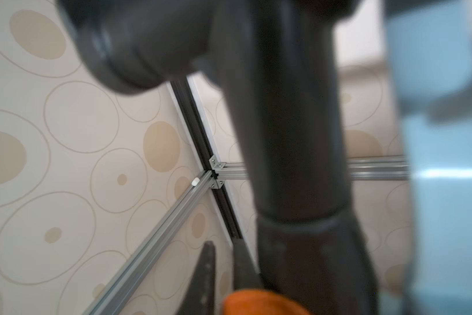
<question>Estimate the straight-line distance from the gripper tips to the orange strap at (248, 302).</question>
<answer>The distance separating the orange strap at (248, 302) from the fingertips is 0.036 m.</answer>
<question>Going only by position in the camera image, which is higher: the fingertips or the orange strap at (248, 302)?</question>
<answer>The fingertips are higher in the camera image.</answer>
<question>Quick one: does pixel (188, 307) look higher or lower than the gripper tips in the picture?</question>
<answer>In the picture, pixel (188, 307) appears lower than the gripper tips.</answer>
